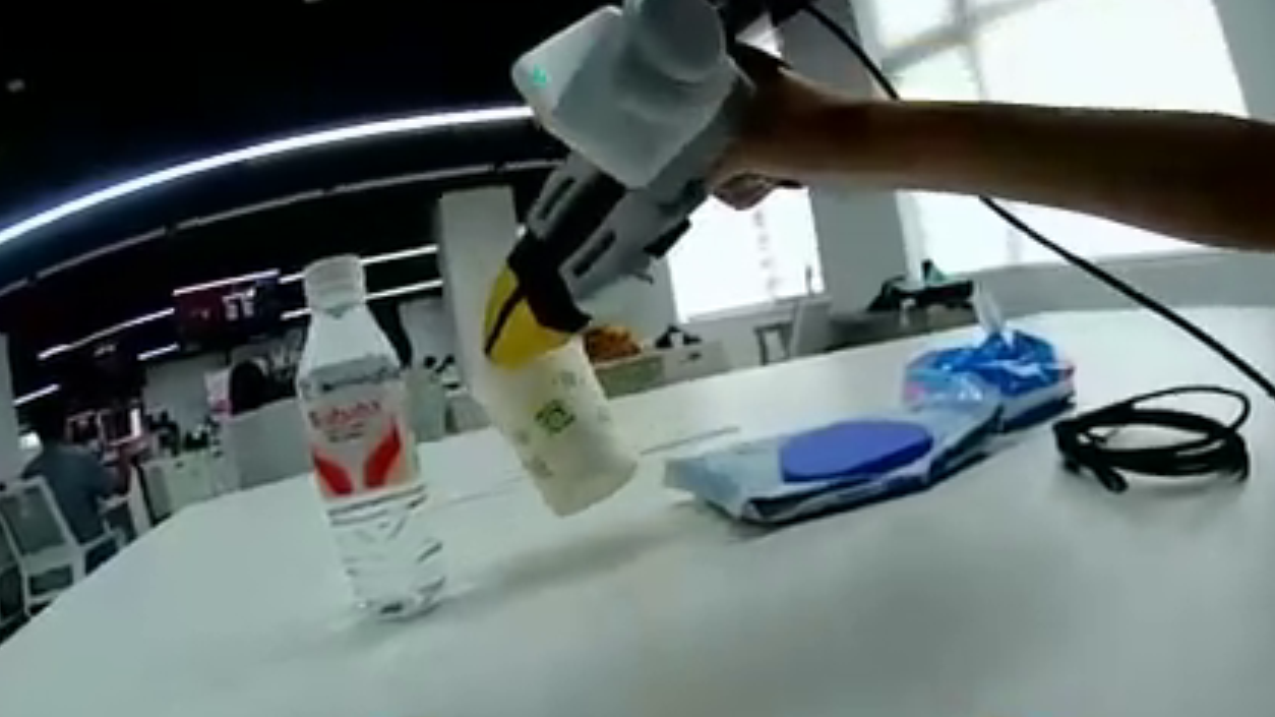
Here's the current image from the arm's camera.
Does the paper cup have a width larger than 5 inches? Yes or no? no
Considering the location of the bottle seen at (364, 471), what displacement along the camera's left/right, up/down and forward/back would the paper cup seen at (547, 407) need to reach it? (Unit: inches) 2.9 inches left, 1.3 inches down, 2.9 inches back
